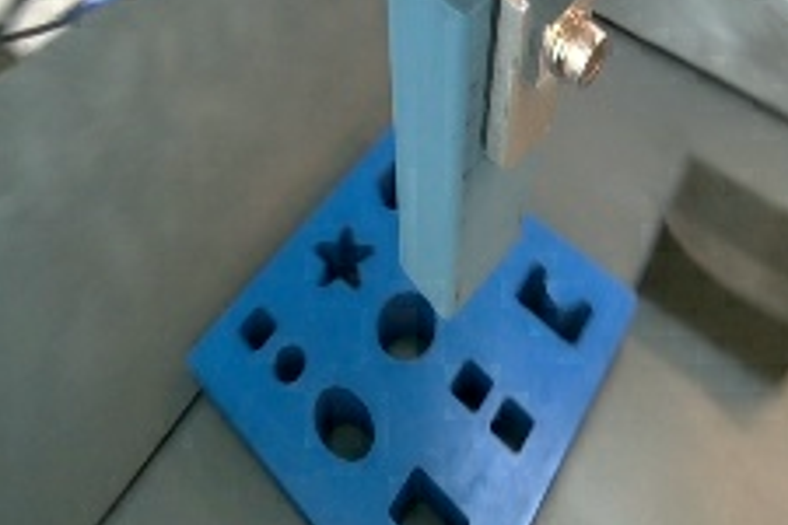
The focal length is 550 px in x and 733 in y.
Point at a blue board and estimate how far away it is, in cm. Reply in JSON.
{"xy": [404, 379], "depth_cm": 37.0}
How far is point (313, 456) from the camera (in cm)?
34.4
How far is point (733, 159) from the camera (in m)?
0.530
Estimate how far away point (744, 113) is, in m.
0.560
